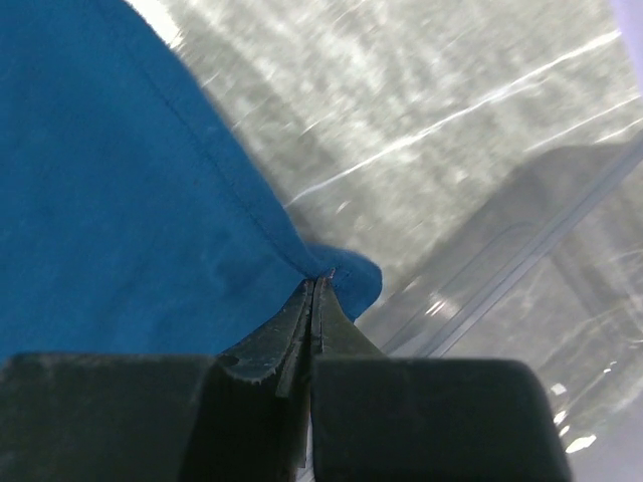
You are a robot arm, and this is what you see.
> Judge whether the spot at [452, 181] lies more than 10 centimeters away from the camera.
yep
> From this vantage point, how far off is the spot at [497, 18] in cm? Number only.
22.1
> How far away from the viewer does the spot at [168, 141] sit in cm? Number only.
19.1
> How far apart are the spot at [413, 91] and the spot at [452, 181] in real space, point to point in cm? Number only.
6.0
> please estimate depth for the spot at [378, 100]
Answer in cm. Number only.
21.9
> From where the camera stands, is the spot at [413, 91] or the spot at [108, 132] closer?
spot at [108, 132]
> depth from camera for the spot at [308, 103]
Answer in cm. Number only.
21.0
